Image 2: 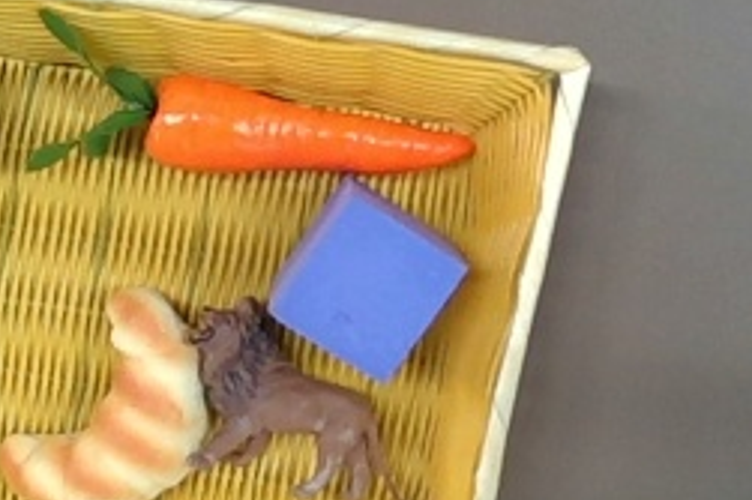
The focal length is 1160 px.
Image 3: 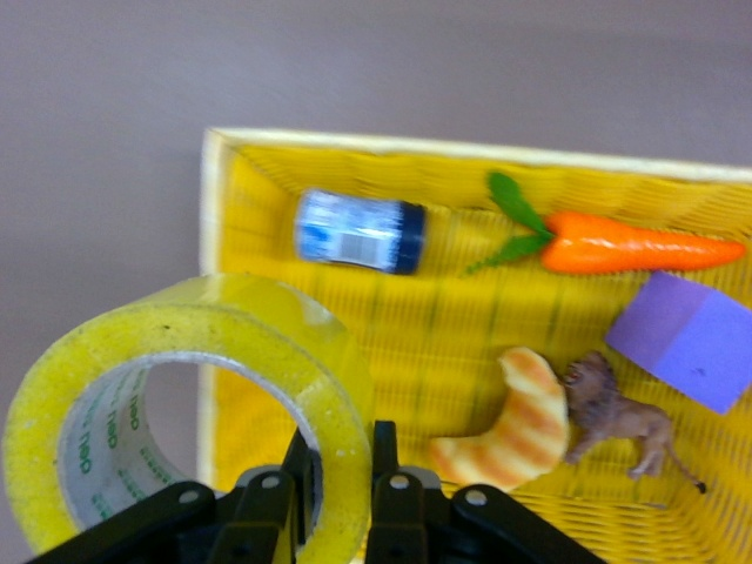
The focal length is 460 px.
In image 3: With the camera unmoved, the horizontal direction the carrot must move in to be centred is left.
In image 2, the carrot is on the left.
